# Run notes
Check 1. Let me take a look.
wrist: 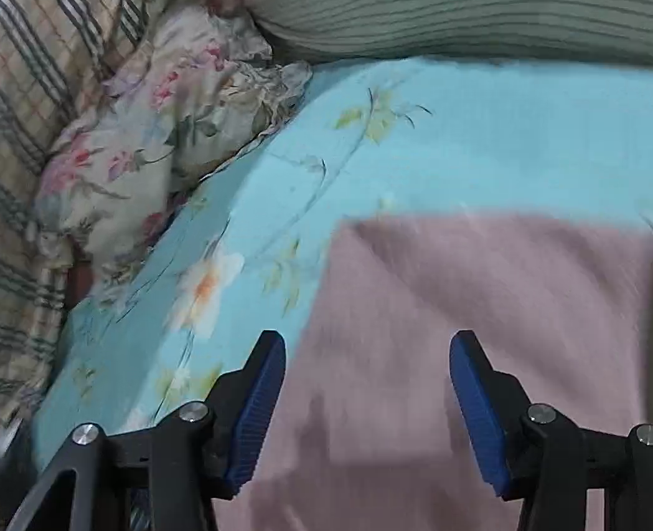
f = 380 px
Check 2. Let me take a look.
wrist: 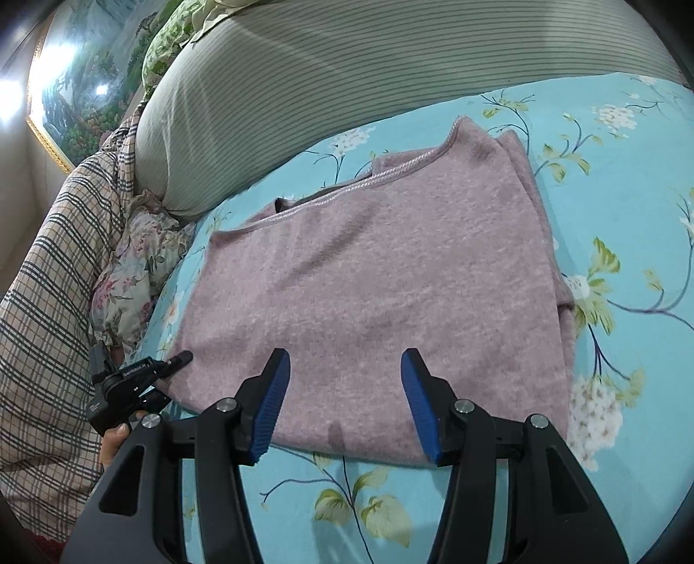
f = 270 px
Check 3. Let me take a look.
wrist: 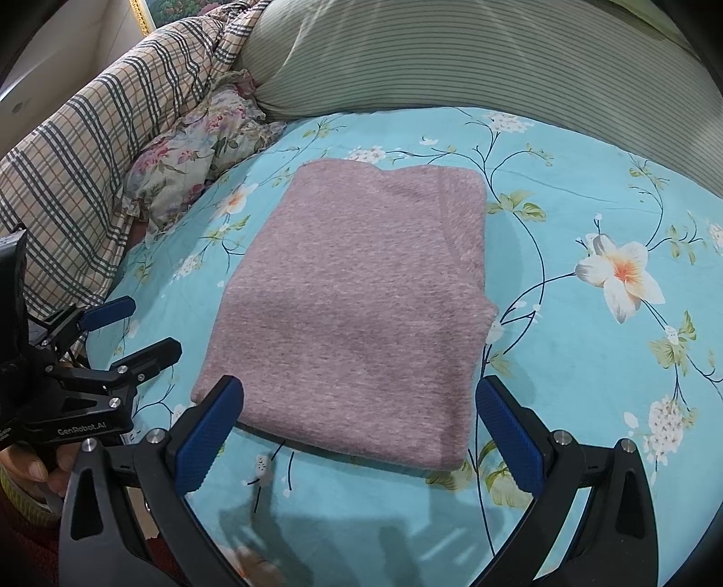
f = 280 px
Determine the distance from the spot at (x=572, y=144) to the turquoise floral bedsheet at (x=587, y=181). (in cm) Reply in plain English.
It's about 9.2 cm.
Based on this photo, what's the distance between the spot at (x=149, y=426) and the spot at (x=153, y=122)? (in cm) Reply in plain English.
Looks like 61.1 cm.
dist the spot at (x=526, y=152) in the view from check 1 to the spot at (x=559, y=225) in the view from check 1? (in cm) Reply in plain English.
I get 5.0 cm.
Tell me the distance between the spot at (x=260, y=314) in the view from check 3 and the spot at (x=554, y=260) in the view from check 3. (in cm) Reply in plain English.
~27.3 cm
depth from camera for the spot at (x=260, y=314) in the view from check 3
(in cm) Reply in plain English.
That's 20.9 cm.
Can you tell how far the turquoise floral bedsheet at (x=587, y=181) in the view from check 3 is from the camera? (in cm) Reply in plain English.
The turquoise floral bedsheet at (x=587, y=181) in the view from check 3 sits about 24.9 cm away.
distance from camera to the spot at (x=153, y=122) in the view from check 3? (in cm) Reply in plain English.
39.2 cm.
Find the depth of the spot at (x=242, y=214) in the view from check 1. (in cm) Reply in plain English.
It's about 33.0 cm away.
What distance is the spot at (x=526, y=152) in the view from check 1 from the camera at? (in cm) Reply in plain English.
It's roughly 17.1 cm from the lens.
